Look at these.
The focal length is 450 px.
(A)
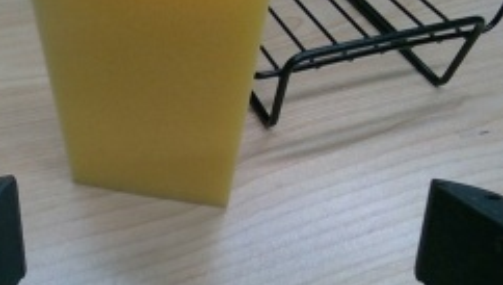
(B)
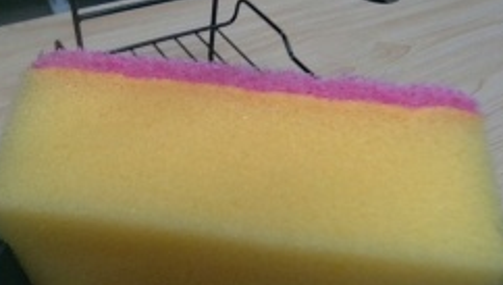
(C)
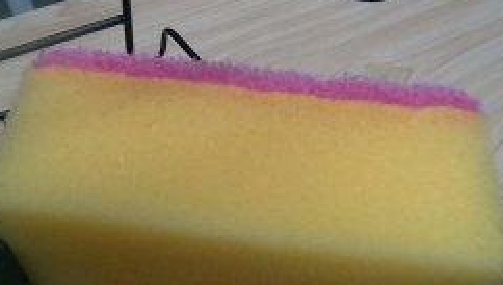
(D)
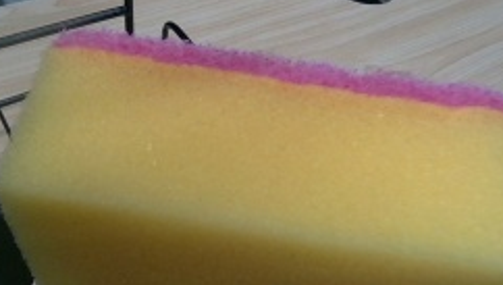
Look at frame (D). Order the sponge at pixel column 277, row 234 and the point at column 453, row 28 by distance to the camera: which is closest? the sponge at pixel column 277, row 234
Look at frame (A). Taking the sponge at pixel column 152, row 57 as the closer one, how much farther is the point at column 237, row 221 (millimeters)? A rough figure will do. Estimated 55 millimetres.
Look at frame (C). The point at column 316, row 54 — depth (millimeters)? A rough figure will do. Looks like 314 millimetres.
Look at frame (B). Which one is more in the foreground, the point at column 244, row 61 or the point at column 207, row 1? the point at column 244, row 61
